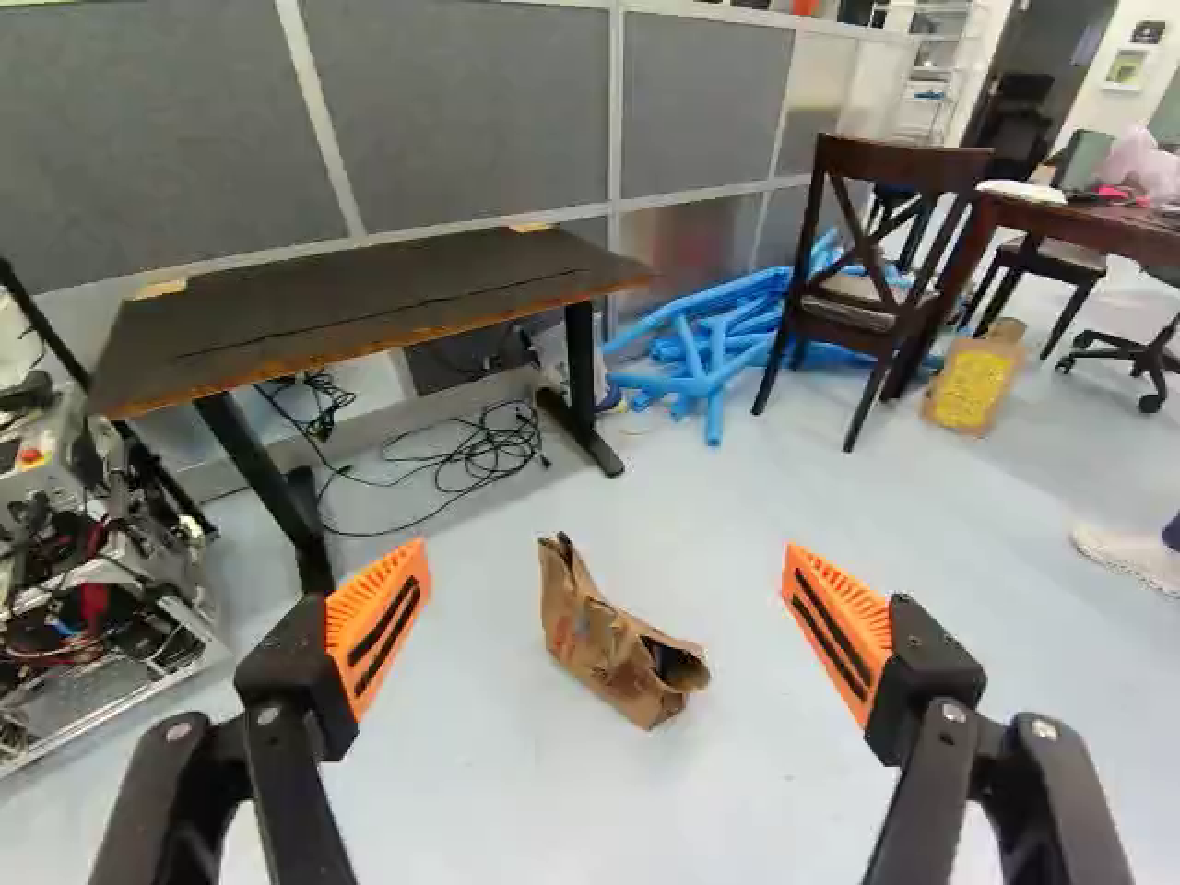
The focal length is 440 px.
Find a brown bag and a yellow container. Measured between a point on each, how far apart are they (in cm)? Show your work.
Brown bag: at (592, 646), depth ~ 86.1 cm
Yellow container: at (974, 386), depth ~ 158.1 cm
Gap in the image plane ~ 149.6 cm
Depth gap = 158.1 - 86.1 = 72.0 cm
Straight-line distance = sqrt(gap in the image plane**2 + depth gap**2) = sqrt(149.6**2 + 72.0**2) = 166.0 cm
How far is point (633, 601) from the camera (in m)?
1.128
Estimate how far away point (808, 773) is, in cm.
84.8
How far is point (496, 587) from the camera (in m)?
1.162
